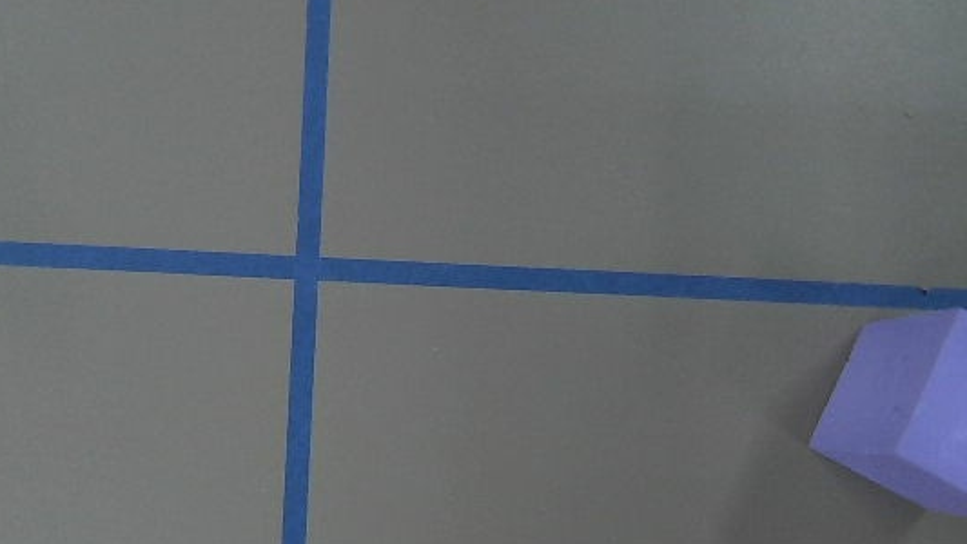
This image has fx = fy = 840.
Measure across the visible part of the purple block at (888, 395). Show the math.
True size ~ 6.8 cm
Edge pixels: (888, 320), (888, 486)
Apparent size = 486 - 320 = 166 px
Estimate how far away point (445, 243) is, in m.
0.356
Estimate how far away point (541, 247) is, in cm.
35.7
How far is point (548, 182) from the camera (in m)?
0.358
